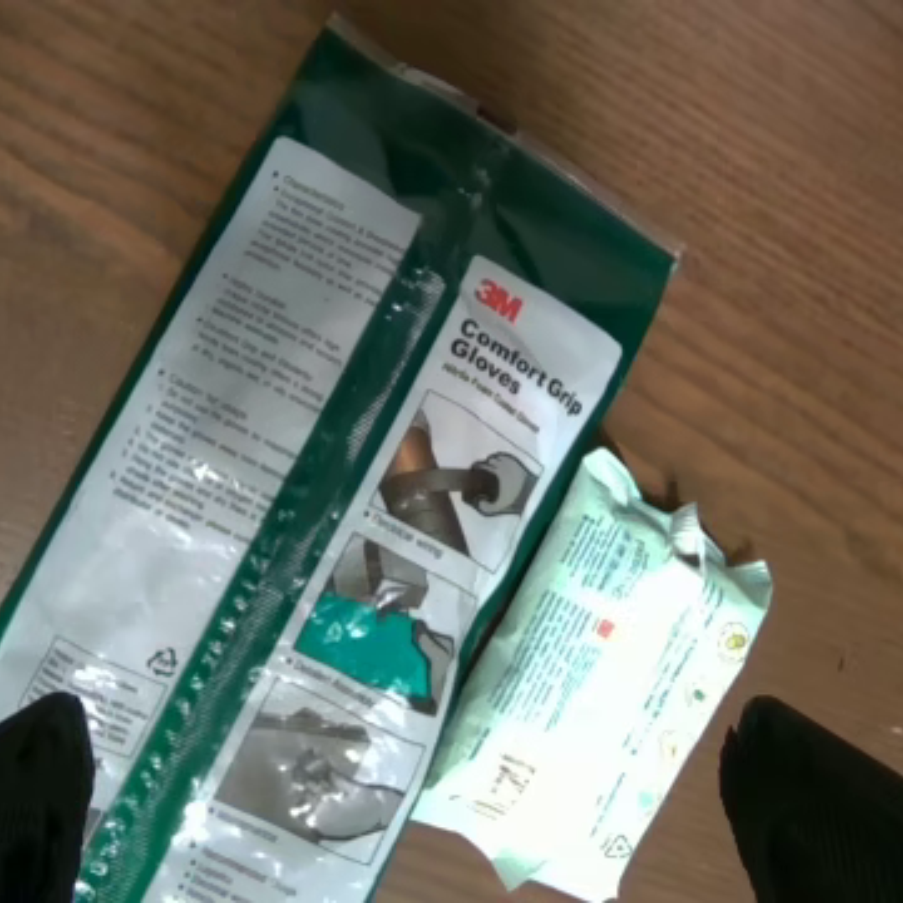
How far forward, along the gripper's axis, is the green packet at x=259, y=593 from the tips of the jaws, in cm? About 12.4 cm.
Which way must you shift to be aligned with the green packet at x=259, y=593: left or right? Left.
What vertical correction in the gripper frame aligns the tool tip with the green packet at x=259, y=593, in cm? Down by 6.9 cm.
